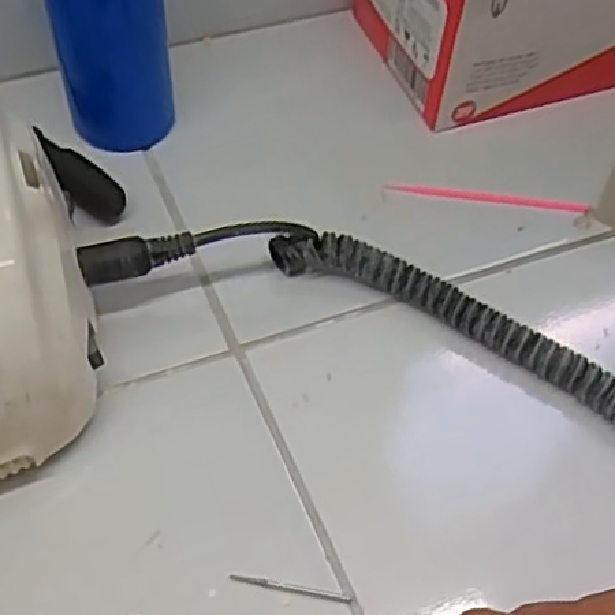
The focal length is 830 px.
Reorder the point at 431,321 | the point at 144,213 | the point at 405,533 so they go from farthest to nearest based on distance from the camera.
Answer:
the point at 144,213, the point at 431,321, the point at 405,533

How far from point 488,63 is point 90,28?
0.18 metres

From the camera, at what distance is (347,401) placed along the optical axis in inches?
13.08

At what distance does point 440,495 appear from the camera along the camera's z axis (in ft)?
1.02

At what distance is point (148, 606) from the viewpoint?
0.28 meters

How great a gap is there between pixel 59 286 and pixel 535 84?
25.4 cm

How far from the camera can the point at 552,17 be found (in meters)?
0.40

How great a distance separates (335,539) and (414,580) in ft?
0.11

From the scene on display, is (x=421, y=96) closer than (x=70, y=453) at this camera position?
No

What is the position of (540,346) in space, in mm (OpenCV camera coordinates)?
(94, 17, 337)

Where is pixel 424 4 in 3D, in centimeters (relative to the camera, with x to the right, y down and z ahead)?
(5.2, -13.3, 39.8)

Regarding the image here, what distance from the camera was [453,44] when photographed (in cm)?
39.1

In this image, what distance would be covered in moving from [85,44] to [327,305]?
5.93 inches

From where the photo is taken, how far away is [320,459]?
0.32m

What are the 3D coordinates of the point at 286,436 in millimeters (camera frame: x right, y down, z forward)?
(-8, 51, 322)

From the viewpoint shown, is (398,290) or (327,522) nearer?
(327,522)

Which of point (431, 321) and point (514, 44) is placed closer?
point (431, 321)

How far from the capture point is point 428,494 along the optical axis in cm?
31.2

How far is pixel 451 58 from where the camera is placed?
1.301 feet

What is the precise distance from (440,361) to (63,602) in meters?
0.17

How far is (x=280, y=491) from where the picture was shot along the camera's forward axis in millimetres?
307

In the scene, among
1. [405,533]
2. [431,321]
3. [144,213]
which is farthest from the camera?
[144,213]

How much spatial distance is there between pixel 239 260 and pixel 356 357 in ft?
0.23
